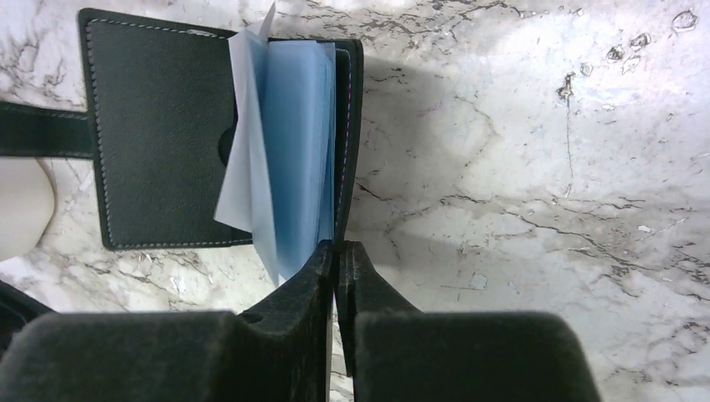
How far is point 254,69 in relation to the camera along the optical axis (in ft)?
0.443

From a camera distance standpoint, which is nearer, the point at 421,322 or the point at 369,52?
the point at 421,322

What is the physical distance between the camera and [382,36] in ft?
0.491

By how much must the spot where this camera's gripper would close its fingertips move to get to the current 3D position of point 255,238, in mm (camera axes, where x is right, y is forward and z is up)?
(-36, 2, 4)

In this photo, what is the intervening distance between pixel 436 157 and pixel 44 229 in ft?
1.051

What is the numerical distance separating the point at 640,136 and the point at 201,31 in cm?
17.1

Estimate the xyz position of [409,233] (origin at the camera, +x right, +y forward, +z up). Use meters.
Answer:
(0.023, 0.167, -0.014)

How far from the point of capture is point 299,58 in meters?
0.125

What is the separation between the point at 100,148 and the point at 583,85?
0.627ft

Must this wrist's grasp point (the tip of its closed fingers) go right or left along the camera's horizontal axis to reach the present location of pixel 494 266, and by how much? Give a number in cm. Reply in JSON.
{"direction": "right", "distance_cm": 6.5}

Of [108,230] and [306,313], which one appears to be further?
[108,230]

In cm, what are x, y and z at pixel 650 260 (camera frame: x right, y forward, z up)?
(10.8, 13.2, -2.1)

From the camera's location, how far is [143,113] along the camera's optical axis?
15.2 cm

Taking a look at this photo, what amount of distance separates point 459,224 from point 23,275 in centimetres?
38.8

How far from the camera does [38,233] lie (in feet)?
0.923

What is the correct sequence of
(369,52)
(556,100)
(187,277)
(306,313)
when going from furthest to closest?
1. (187,277)
2. (369,52)
3. (556,100)
4. (306,313)

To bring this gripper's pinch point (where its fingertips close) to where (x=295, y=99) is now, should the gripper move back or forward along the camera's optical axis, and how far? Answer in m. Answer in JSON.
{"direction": "back", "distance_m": 0.019}

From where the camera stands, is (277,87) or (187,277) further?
(187,277)

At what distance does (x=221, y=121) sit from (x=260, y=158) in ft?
0.129

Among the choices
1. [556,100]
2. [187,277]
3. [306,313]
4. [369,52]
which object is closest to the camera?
[306,313]

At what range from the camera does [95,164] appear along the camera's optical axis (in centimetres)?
15.4

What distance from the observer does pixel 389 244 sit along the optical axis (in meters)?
0.172

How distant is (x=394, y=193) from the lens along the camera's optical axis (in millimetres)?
164

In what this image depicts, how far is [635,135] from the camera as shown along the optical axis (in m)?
0.124

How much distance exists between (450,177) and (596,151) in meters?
0.053

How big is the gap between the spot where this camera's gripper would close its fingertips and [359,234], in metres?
0.029

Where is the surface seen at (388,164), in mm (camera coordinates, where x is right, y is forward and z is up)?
(13, 162, 17)
